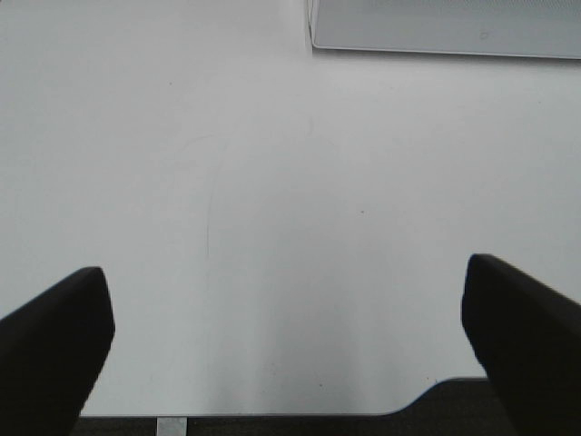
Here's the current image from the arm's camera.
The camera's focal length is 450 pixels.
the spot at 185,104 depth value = 0.44 metres
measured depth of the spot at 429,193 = 0.41 metres
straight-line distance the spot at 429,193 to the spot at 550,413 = 0.33 metres
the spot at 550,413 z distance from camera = 0.09 metres
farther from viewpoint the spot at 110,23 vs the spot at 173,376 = the spot at 110,23
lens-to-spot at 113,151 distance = 0.41 metres
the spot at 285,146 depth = 0.43 metres
